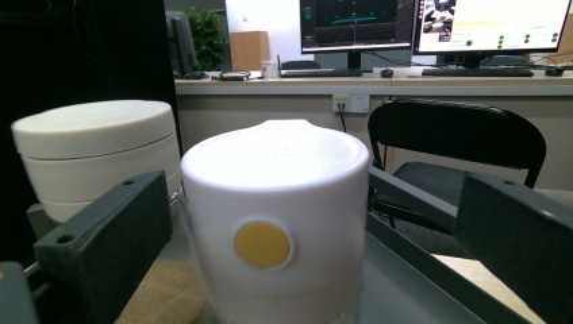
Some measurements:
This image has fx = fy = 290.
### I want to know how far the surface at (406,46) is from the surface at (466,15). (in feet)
1.0 feet.

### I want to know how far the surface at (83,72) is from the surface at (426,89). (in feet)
5.2 feet.

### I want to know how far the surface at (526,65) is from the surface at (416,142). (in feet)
3.3 feet.

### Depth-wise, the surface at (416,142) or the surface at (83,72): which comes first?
The surface at (416,142).

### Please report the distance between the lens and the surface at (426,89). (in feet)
4.4 feet.

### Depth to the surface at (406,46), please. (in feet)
5.3 feet.

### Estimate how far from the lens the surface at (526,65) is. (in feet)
4.7 feet.

